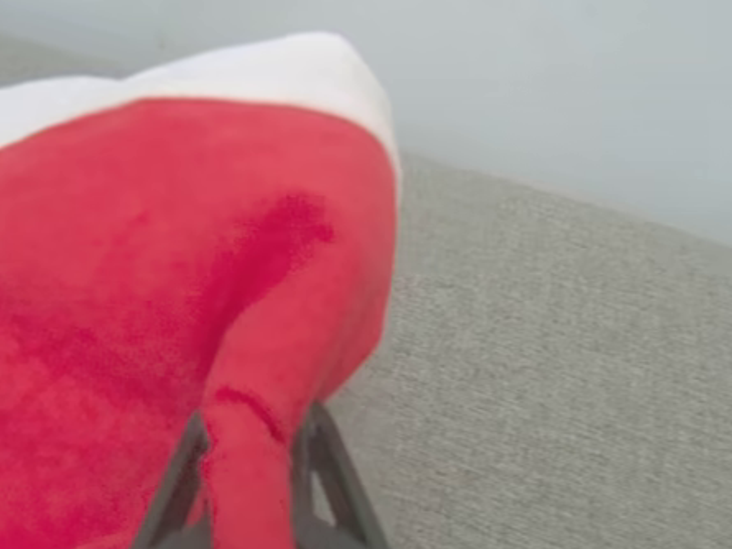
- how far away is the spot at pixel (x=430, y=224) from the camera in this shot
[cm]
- It's 24.9 cm away.
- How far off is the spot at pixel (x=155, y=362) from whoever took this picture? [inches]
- Looks like 6.3 in.
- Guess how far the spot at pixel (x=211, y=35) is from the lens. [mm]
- Roughly 478 mm.
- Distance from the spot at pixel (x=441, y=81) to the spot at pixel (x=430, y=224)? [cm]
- 23.1 cm or so.
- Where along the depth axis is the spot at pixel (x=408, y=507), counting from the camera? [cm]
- The camera is 16.8 cm from the spot at pixel (x=408, y=507).
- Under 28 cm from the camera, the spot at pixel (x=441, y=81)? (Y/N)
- N.
